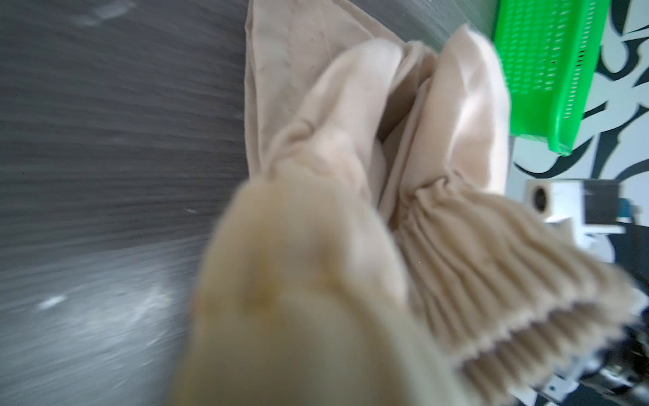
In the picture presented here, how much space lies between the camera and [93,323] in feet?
0.348

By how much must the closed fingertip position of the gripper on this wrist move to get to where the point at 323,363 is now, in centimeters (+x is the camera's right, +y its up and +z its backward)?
(-0.1, 1.1, 3.7)

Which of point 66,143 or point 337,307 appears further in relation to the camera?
point 66,143

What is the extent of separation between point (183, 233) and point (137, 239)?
19mm

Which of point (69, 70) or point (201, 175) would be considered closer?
point (69, 70)

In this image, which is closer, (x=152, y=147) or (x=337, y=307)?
(x=337, y=307)

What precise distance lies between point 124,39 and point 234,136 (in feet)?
0.183

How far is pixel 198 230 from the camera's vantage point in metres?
0.128

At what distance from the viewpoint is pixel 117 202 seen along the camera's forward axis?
0.340 feet

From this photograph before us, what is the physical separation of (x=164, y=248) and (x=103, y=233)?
0.96 inches

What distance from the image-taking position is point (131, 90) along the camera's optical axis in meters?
0.100

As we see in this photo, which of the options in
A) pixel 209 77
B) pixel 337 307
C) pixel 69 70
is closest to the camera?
pixel 337 307

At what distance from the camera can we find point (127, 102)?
3.93 inches

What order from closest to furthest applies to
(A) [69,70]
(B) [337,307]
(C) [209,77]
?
1. (B) [337,307]
2. (A) [69,70]
3. (C) [209,77]

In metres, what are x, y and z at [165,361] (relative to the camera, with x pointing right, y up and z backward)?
(-0.094, -0.088, -0.128)

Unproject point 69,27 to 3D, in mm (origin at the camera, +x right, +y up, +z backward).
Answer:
(-100, 60, -86)

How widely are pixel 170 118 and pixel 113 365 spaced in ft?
0.389

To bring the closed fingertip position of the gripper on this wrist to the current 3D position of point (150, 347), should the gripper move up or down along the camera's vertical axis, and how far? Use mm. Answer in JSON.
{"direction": "down", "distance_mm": 26}

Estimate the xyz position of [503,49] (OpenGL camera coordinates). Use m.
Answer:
(0.246, 0.195, -0.325)

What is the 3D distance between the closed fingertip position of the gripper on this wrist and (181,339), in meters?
0.098

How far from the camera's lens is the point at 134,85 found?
0.329ft

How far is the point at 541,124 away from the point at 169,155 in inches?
16.15

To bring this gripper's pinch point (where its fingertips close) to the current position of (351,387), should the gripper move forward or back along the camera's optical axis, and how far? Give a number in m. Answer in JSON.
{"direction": "back", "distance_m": 0.039}

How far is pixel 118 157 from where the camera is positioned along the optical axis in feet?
0.332

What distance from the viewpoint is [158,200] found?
0.113m

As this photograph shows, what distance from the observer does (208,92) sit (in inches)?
4.65

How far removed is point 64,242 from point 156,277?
38 mm
